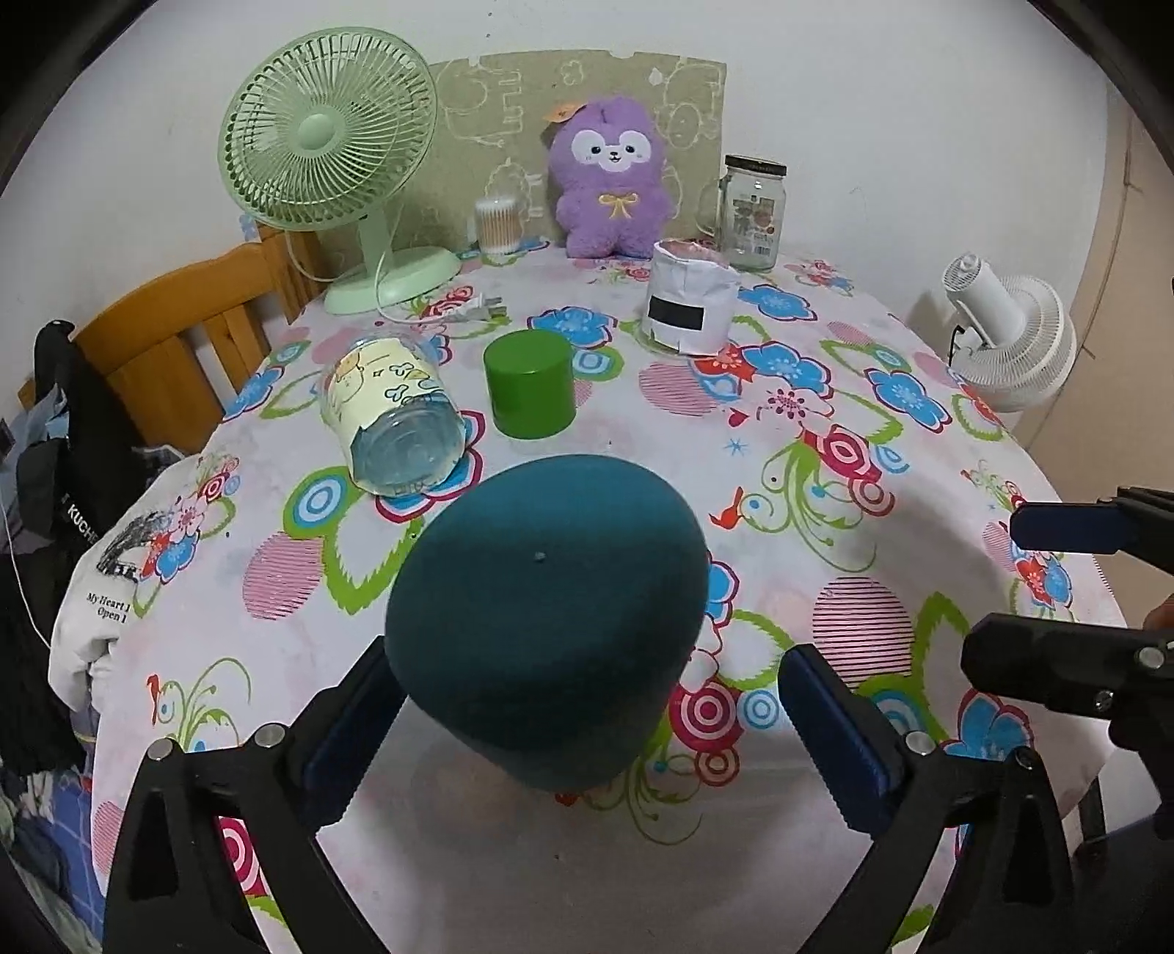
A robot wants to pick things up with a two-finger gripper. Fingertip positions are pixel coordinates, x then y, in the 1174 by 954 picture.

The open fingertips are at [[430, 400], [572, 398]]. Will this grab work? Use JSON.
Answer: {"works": false, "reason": "blocked"}

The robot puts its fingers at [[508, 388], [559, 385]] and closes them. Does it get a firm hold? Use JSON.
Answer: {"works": false, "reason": "too_narrow"}

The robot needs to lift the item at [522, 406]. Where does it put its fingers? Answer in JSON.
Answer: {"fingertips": [[473, 401], [591, 386]]}

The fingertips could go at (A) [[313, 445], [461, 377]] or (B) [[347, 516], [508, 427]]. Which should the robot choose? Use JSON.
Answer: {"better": "A", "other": "misses"}

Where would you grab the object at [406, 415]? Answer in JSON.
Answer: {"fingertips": [[318, 444], [456, 378]]}

